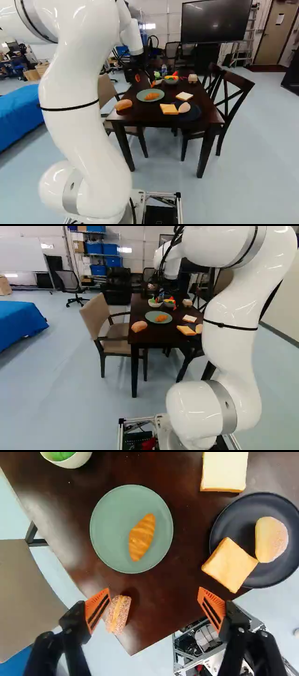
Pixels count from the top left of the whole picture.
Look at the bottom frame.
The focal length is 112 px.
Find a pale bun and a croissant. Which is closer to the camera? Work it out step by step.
Pale bun: pixel (271, 539), depth ≈ 25.1 cm
Croissant: pixel (141, 537), depth ≈ 30.1 cm
Depths: 25.1 < 30.1
Closer: pale bun
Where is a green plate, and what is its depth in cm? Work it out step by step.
Location: (104, 529)
Edges: (131, 484), (131, 573)
Apparent span = 573 - 484 = 89 px
Physical span ≈ 25.4 cm
Distance = focal length * physical span / apparent span = 112 * 25.4 / 89 = 32.0 cm
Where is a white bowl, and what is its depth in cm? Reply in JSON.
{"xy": [74, 460], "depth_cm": 29.0}
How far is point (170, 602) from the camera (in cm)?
36.1
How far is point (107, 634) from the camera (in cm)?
126.3
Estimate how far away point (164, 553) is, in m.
0.33
